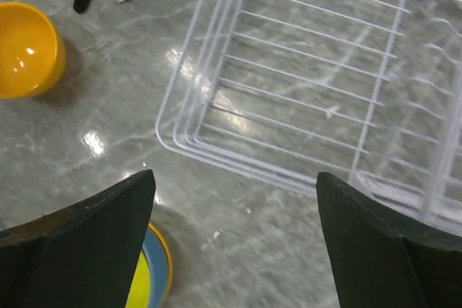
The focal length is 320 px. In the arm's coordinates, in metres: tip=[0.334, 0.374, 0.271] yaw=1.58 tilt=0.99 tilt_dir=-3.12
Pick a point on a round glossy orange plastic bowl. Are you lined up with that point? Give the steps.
Round glossy orange plastic bowl: at (20, 49)
Spot straight below the gripper: (247, 176)
Gap right in the image ≈ -0.280 m
Gap up in the image ≈ 0.155 m
Image right, in the arm's axes = (cos(yaw), sin(yaw)) = (cos(1.58), sin(1.58)) = (-0.009, 1.000)
Image up, in the arm's axes = (-sin(yaw), cos(yaw)) = (-1.000, -0.009)
Move = gap right × image right + gap up × image up = -0.280 × (-0.009, 1.000) + 0.155 × (-1.000, -0.009) = (-0.152, -0.281) m
Target = tip + move = (0.334, 0.374) + (-0.152, -0.281) = (0.182, 0.093) m
Length of the move = √((-0.152)² + (-0.281)²) = 0.319 m
Lined up (within 0.02 m)? 0.319 ≥ 0.02, so no
